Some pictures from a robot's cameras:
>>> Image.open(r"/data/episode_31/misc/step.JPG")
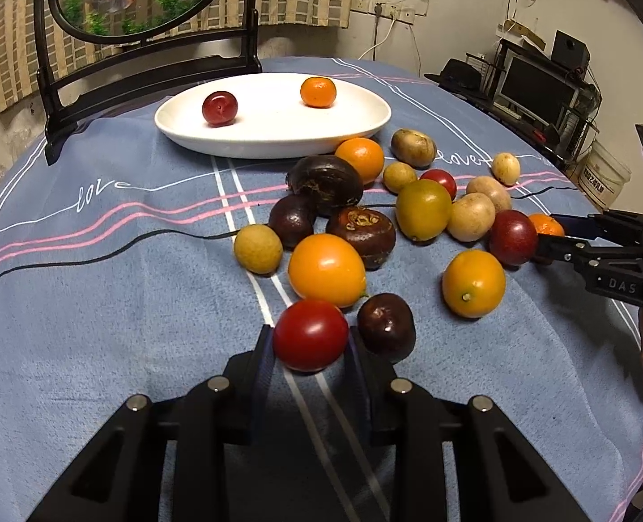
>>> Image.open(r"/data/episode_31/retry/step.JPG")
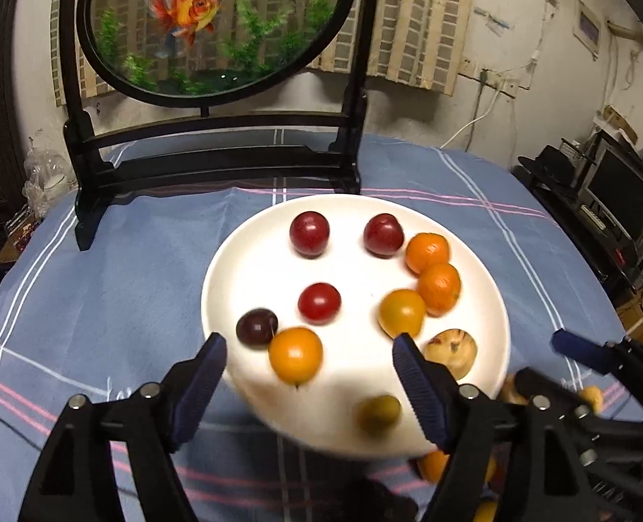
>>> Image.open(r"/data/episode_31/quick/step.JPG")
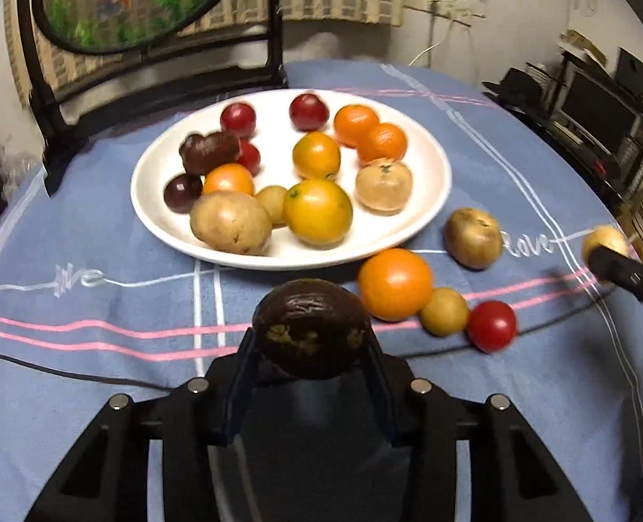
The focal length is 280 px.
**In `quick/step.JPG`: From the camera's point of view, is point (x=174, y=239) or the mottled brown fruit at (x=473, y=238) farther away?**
Of the two, the mottled brown fruit at (x=473, y=238) and point (x=174, y=239), the farther is the mottled brown fruit at (x=473, y=238).

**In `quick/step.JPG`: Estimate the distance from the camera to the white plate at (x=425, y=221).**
From the look of it, the white plate at (x=425, y=221) is 0.146 metres from the camera.

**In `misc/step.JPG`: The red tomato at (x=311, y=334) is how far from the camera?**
From where the picture was taken, the red tomato at (x=311, y=334) is about 0.101 metres away.

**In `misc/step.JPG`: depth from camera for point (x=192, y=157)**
The z-distance from the camera to point (x=192, y=157) is 0.220 metres.

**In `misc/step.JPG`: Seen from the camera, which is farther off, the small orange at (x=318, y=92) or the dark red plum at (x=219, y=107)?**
Between the small orange at (x=318, y=92) and the dark red plum at (x=219, y=107), the more distant from the lens is the small orange.

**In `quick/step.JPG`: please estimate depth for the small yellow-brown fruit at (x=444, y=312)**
The estimated depth of the small yellow-brown fruit at (x=444, y=312) from the camera is 0.133 metres.

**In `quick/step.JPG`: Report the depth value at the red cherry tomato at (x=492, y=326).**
The red cherry tomato at (x=492, y=326) lies at roughly 0.123 metres from the camera.

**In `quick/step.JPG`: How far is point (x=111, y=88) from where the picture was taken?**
The distance from the camera to point (x=111, y=88) comes out to 0.632 metres.

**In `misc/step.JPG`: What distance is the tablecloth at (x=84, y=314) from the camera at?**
Relative to the camera, the tablecloth at (x=84, y=314) sits at a depth of 0.110 metres.

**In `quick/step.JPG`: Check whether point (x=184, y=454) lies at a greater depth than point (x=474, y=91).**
Nope

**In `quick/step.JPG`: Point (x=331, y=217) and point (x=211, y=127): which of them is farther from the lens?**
Comparing point (x=331, y=217) with point (x=211, y=127), the object at greater depth is point (x=211, y=127).

